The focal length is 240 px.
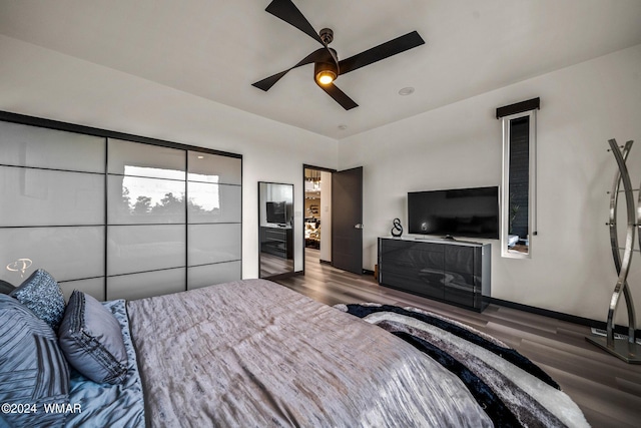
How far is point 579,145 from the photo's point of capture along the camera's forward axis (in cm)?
265

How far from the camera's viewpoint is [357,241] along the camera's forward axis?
187 inches

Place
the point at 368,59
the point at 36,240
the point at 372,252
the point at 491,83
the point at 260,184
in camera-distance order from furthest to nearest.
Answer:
the point at 372,252
the point at 260,184
the point at 491,83
the point at 36,240
the point at 368,59

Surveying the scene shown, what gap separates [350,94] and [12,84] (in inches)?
140

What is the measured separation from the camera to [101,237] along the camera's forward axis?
2662mm

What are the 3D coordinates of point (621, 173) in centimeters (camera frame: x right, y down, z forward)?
(278, -37, 217)

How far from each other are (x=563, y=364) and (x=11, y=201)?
5139 mm

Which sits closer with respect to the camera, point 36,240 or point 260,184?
point 36,240

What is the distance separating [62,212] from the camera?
8.10ft

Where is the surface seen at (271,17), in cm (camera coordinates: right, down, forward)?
(-41, -166, 199)

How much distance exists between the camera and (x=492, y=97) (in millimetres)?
3219

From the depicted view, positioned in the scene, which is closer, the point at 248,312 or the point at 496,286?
the point at 248,312

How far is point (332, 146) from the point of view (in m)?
5.26

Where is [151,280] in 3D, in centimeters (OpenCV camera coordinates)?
(-213, 83, 297)

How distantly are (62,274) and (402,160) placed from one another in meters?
4.80

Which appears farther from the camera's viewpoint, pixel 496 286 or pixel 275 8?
pixel 496 286

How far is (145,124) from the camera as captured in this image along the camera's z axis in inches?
117

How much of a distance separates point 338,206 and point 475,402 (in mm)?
4168

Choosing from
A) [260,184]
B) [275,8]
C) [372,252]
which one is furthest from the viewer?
[372,252]

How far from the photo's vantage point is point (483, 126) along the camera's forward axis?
3314 mm

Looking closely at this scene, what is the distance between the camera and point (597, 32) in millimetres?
2191

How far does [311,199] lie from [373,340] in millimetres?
8805

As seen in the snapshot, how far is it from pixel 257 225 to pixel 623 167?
169 inches
